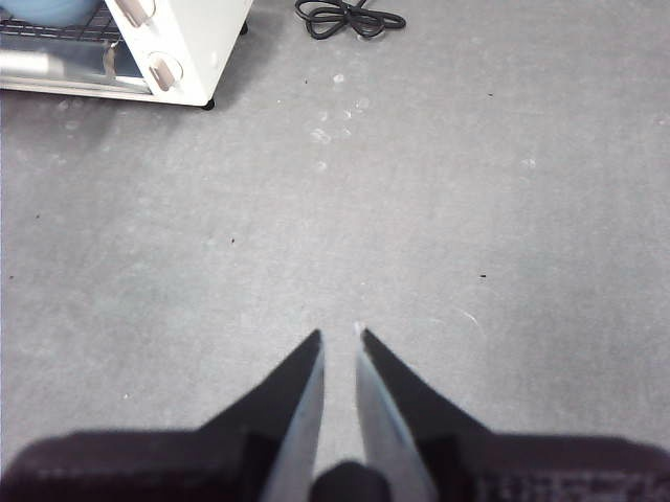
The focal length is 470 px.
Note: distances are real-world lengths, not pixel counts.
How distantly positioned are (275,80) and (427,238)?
29.0 cm

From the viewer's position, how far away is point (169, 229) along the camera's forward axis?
1.582 feet

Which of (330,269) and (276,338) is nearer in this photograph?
(276,338)

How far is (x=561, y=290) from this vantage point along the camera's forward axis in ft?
1.424

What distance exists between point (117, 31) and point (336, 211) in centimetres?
30.2

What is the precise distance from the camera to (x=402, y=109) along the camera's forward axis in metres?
0.557

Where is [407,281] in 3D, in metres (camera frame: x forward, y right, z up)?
(0.444, 0.061, -0.031)

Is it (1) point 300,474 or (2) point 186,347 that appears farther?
(2) point 186,347

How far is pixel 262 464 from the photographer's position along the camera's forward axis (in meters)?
0.064

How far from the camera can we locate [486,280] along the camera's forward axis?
0.442 m

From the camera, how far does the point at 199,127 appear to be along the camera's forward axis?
553 millimetres

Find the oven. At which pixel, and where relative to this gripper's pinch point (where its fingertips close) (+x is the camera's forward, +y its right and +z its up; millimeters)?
(200, 43), offset (359, -148, 241)

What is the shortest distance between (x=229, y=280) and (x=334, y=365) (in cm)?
13.1

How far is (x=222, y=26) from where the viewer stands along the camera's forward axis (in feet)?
1.777

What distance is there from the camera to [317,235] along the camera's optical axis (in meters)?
0.474

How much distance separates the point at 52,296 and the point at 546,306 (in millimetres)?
458

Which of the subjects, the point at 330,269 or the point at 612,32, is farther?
the point at 612,32

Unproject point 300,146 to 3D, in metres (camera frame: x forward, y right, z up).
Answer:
(0.534, -0.048, 0.116)

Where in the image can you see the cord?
(351, 16)
